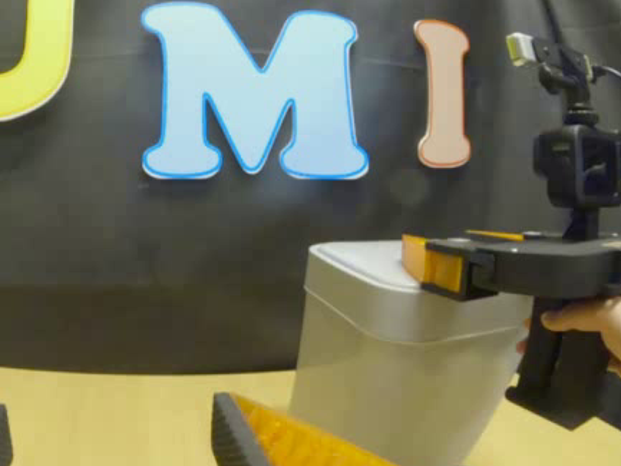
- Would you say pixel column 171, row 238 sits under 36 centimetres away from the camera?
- no
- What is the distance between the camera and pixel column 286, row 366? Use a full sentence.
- The camera is separated from pixel column 286, row 366 by 89.8 centimetres.
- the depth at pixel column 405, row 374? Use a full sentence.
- The camera sees pixel column 405, row 374 at a depth of 39.9 centimetres.
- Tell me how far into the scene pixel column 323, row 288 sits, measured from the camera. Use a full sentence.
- From where the picture was taken, pixel column 323, row 288 is about 52.4 centimetres away.
